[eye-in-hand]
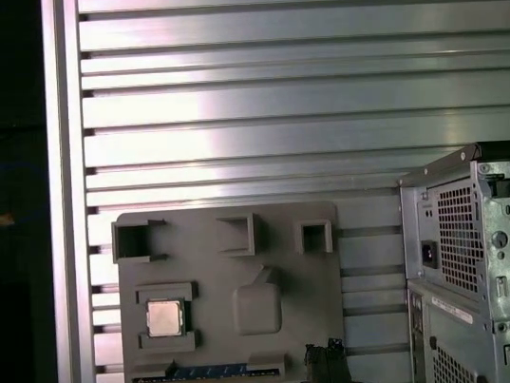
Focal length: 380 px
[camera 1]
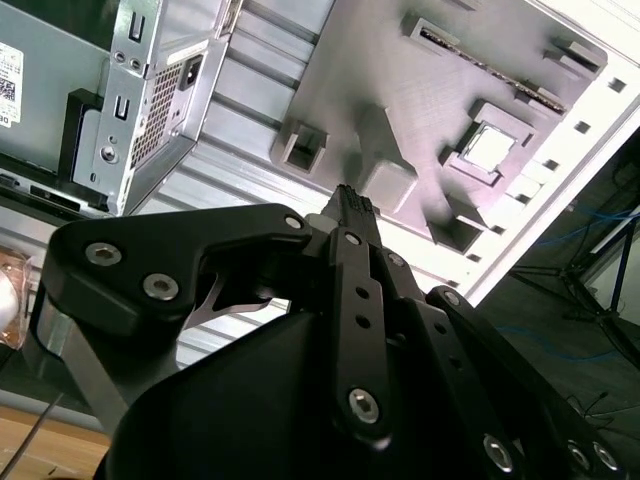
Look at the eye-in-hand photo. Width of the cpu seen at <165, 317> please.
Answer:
3.5 cm.
